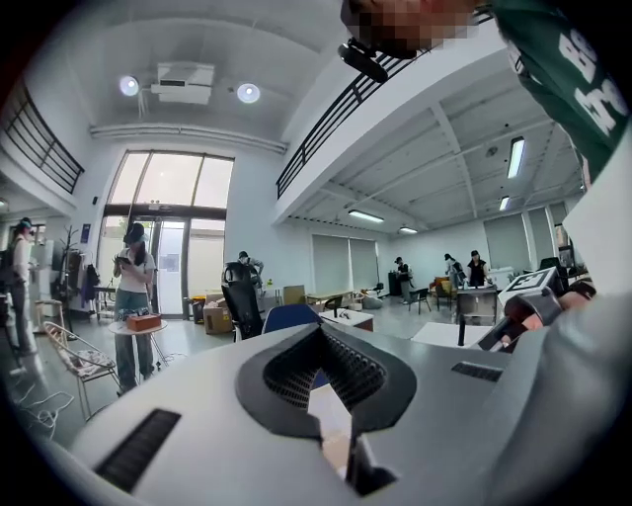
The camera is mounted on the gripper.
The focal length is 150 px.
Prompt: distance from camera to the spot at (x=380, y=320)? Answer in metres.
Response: 3.304 metres

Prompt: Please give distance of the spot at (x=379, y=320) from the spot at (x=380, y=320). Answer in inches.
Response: 1.0 inches

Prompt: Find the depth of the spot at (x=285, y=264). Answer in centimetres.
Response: 386.5 centimetres

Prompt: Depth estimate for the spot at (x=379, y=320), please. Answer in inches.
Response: 130.2 inches

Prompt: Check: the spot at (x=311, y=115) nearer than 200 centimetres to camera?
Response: no

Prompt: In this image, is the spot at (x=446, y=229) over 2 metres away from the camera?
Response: yes

